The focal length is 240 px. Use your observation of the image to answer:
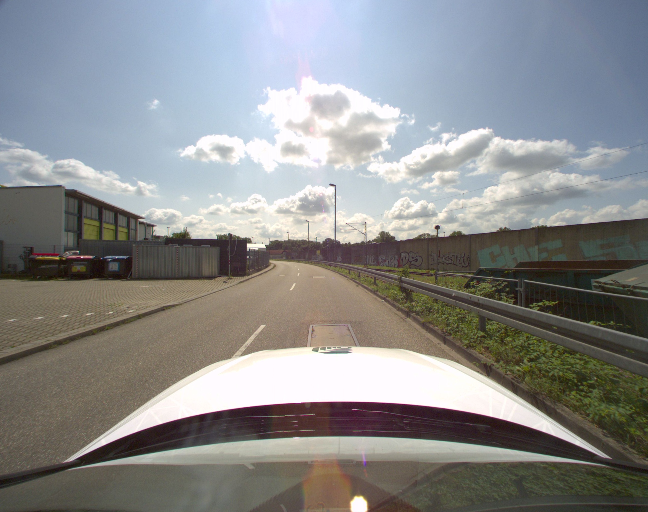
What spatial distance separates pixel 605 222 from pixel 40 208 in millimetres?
39413

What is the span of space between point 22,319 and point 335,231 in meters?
25.2

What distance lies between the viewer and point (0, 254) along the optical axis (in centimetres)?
1682

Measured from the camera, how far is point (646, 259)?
3.75 m

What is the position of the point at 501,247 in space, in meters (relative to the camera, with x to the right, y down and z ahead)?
(15.70, -0.59, 22.02)

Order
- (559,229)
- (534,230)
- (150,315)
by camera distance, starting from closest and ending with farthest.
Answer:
(150,315) < (559,229) < (534,230)

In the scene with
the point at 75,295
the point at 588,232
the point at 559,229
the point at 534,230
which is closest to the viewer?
the point at 75,295

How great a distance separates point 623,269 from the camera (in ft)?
12.2

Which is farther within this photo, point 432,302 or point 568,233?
point 568,233

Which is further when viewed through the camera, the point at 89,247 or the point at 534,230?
the point at 534,230

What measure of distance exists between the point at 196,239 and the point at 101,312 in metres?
13.5

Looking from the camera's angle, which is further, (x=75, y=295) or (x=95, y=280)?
(x=95, y=280)

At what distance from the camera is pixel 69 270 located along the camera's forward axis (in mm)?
14724

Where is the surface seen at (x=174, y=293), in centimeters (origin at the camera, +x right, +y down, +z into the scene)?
(-666, 168, 1048)

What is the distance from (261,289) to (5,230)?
2050cm

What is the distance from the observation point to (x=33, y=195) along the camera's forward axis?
17.7 m

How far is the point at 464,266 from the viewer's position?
25.6m

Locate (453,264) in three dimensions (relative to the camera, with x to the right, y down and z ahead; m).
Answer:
(13.92, 1.09, 26.91)

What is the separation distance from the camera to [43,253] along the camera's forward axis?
58.6ft

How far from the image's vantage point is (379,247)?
41525mm

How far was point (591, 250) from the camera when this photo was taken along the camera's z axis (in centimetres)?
1650

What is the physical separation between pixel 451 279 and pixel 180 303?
8.94m

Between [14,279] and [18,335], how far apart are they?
16194 millimetres
